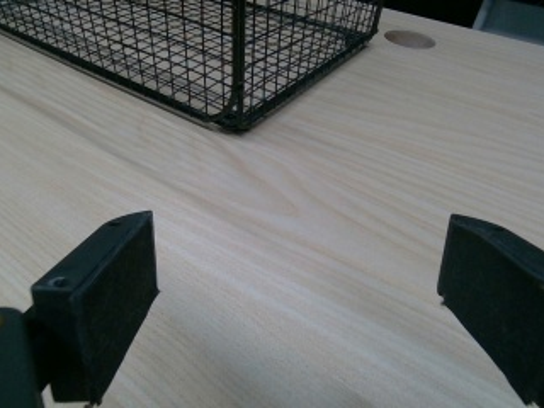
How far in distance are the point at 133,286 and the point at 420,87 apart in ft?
0.911

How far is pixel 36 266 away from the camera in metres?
0.145

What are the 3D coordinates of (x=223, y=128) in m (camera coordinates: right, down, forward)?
(-0.030, -0.047, 0.227)

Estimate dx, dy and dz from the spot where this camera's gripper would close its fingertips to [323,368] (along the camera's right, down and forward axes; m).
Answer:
(0.012, 0.049, 0.013)

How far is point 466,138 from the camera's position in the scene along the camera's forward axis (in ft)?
0.780

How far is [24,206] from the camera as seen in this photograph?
16.8 cm

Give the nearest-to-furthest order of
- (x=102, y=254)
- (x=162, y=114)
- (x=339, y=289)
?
(x=102, y=254) < (x=339, y=289) < (x=162, y=114)

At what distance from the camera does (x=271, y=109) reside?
240 mm

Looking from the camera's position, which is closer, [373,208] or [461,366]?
[461,366]

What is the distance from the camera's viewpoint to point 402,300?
147 millimetres

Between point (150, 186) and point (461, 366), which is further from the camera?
point (150, 186)

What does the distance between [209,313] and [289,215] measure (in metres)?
0.062

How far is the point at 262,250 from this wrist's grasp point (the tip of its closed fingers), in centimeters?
5.0

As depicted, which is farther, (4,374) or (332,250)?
(332,250)

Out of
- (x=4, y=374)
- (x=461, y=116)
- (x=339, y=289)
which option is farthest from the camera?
(x=461, y=116)

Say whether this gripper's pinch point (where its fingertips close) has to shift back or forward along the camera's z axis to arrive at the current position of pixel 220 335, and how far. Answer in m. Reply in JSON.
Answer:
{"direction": "forward", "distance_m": 0.018}

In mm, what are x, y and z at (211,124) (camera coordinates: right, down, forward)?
(-38, -49, 229)

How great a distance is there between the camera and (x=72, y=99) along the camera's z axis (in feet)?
0.791

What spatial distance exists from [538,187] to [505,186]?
0.060 feet

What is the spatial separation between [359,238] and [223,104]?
12.9 centimetres

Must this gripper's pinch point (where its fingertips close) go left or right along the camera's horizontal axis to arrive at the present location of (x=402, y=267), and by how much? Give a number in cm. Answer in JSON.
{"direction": "right", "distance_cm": 5.0}

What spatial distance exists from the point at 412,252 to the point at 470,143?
0.109m

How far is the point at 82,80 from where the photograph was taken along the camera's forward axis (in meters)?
0.260

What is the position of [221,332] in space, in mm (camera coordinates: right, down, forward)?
(-18, 46, 132)

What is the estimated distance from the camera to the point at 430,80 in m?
0.297

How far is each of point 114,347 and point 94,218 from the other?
112 millimetres

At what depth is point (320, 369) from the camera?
12.5cm
